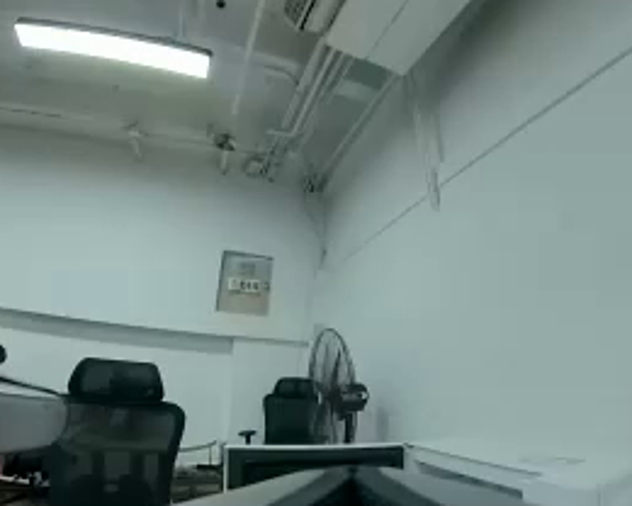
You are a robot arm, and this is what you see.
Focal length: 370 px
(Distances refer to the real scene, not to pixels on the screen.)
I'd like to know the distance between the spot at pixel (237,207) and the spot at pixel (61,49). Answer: ~6.0 ft
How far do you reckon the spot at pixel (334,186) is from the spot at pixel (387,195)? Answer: ~3.5 ft
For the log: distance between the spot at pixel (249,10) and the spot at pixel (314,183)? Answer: ~5.4 ft
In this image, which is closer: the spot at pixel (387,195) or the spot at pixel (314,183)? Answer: The spot at pixel (387,195)
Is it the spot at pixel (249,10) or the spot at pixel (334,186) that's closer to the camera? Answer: The spot at pixel (249,10)
